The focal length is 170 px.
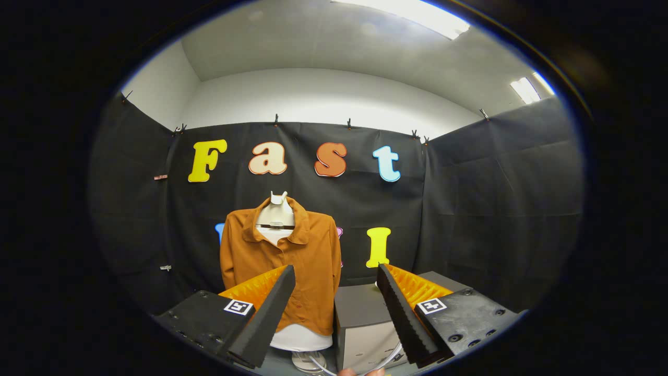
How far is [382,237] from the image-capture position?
42.50 inches

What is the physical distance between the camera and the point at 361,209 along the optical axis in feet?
3.442

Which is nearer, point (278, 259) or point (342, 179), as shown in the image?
point (278, 259)

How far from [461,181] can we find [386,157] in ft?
1.832

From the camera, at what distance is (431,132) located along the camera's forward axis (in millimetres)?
1489

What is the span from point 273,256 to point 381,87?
6.333 feet

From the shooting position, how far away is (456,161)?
3.207 feet

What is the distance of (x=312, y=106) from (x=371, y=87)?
721 mm

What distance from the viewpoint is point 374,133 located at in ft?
3.765

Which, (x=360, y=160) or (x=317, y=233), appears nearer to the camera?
(x=317, y=233)

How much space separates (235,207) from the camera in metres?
0.840

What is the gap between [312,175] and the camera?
0.987m

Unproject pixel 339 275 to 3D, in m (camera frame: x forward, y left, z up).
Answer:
(0.560, -0.004, -0.339)

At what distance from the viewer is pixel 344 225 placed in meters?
1.012

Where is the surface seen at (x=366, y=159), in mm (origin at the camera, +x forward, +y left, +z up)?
(1085, -184, 269)

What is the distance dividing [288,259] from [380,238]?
2.375 ft

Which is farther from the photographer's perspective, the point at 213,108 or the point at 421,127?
the point at 421,127

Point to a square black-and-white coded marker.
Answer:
(238, 306)
